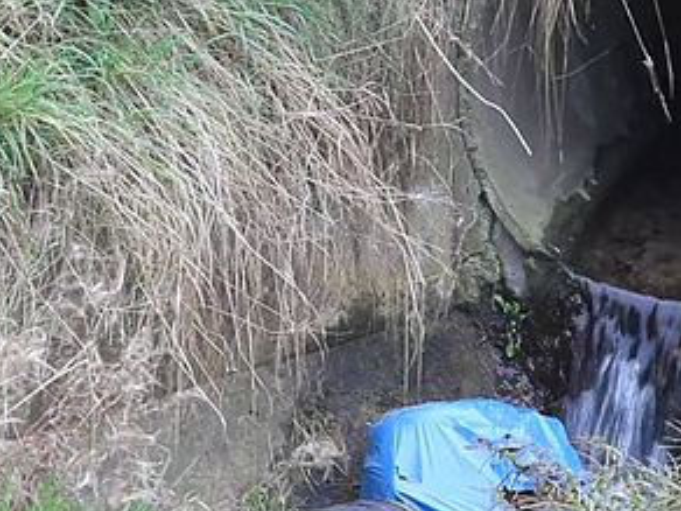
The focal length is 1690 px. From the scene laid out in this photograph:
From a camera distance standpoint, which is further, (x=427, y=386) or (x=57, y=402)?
(x=427, y=386)

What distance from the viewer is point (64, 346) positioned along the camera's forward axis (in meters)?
4.45

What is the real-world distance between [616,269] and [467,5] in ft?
4.22

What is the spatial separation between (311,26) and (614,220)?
7.28 ft

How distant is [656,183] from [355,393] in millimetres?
2470

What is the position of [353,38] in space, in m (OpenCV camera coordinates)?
(0.04, -0.68, 5.31)

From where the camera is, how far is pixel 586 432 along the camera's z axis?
19.0 feet

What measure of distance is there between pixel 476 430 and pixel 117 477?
121 centimetres

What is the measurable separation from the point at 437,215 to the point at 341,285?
723mm

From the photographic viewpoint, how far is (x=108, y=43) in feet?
15.5

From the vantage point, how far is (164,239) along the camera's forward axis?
4491 millimetres

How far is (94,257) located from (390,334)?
4.84 ft

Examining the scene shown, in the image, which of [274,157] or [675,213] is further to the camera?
[675,213]

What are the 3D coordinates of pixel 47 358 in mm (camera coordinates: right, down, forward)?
(-738, 259, 4361)

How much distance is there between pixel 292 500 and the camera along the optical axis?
5.25 metres

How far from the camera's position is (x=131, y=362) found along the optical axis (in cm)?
365

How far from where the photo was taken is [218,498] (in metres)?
5.07

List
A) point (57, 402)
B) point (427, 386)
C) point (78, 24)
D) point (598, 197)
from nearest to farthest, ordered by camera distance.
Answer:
point (57, 402)
point (78, 24)
point (427, 386)
point (598, 197)

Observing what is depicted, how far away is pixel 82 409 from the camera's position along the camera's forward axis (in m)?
3.66

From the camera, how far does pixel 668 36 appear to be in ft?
25.2

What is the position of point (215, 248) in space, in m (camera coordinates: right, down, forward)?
(-0.35, -0.02, 4.79)

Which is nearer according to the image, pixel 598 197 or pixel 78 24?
pixel 78 24

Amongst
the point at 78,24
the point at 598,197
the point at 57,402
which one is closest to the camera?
the point at 57,402
